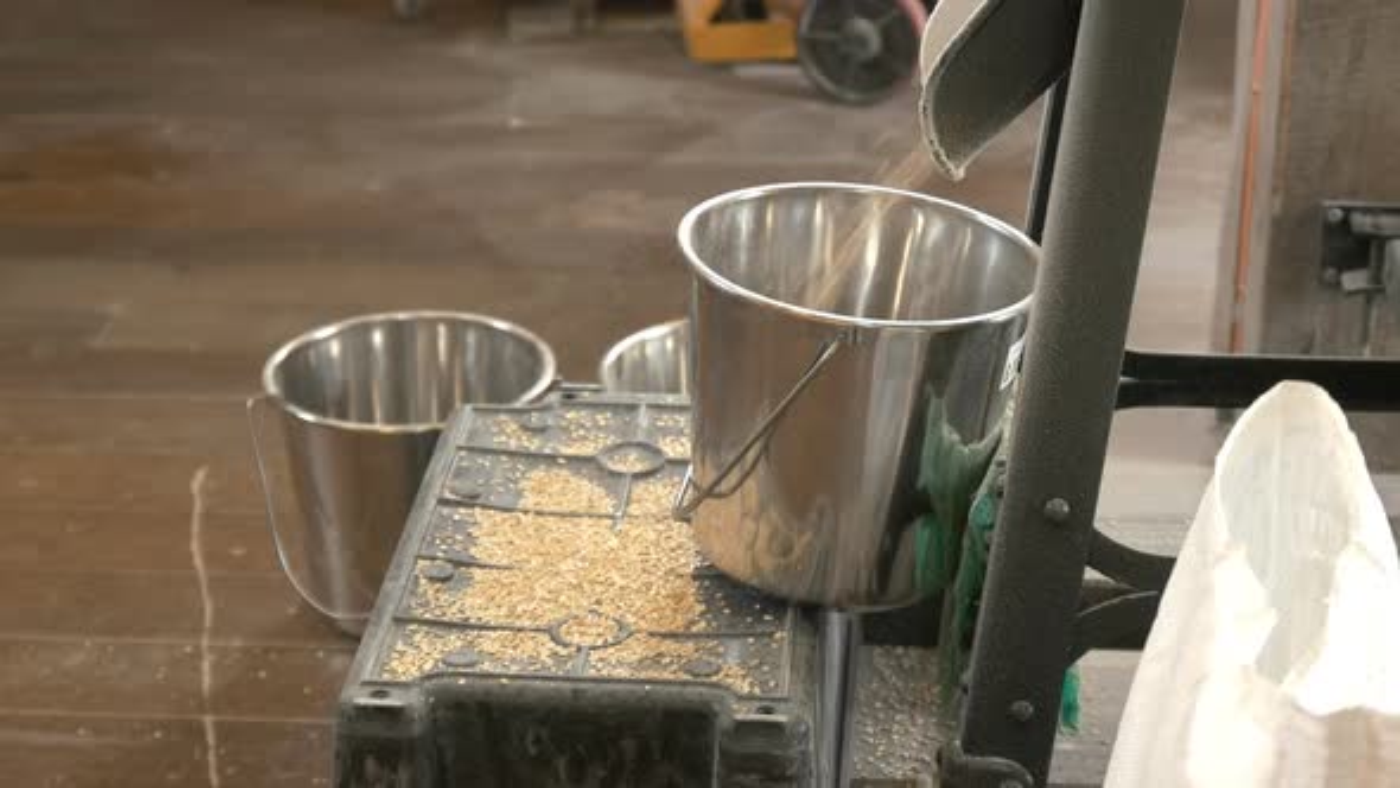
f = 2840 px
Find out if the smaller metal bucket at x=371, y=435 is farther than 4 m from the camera No.
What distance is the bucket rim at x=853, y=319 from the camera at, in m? 1.97 m.
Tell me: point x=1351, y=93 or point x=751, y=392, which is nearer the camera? Point x=751, y=392.
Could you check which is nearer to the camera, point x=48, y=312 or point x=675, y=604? Point x=675, y=604.
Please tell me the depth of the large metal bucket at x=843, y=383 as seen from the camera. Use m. 1.98 m.
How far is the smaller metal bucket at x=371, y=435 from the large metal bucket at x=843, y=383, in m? 0.79 m.
